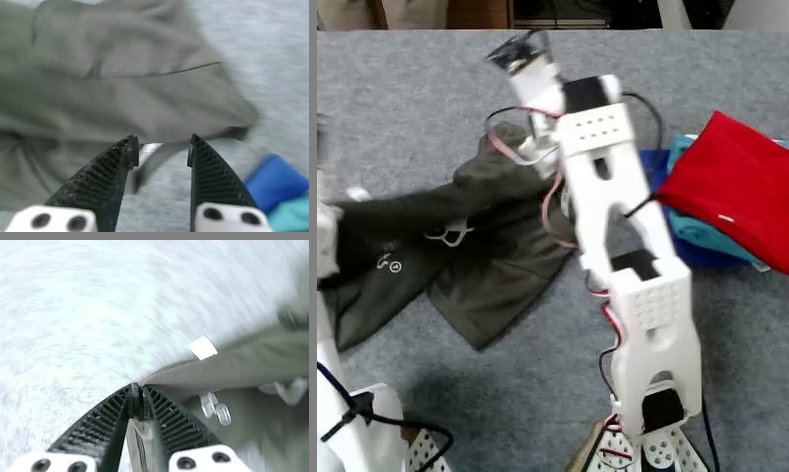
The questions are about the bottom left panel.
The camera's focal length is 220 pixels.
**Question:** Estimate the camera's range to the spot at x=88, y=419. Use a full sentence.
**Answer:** Looking through the camera, the spot at x=88, y=419 is about 9.6 centimeters away.

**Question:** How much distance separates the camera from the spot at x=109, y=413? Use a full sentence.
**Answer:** The spot at x=109, y=413 is at a depth of 9.9 centimeters.

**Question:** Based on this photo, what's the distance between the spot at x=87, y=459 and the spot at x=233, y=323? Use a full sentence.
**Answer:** The distance of the spot at x=87, y=459 from the spot at x=233, y=323 is about 22.2 centimeters.

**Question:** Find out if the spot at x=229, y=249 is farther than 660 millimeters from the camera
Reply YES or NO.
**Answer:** NO

